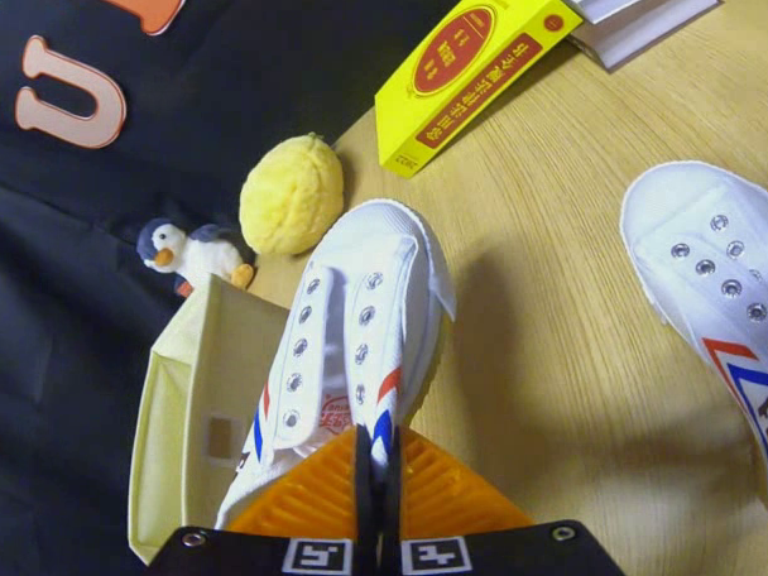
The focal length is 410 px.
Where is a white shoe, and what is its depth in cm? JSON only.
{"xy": [708, 265], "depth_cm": 14.8}
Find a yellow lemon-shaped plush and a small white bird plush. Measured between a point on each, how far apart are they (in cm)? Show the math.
Yellow lemon-shaped plush: pixel (292, 200), depth ≈ 49.4 cm
Small white bird plush: pixel (196, 253), depth ≈ 68.5 cm
Difference in the image plane ≈ 22.7 cm
Depth difference = 68.5 - 49.4 = 19.1 cm
Straight-line distance = √(difference in the image plane² + depth difference²) = √(22.7² + 19.1²) = 29.7 cm
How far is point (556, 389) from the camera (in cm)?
21.8
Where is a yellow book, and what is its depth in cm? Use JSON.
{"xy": [510, 19], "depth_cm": 31.1}
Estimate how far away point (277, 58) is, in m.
0.635
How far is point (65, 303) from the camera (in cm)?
91.5
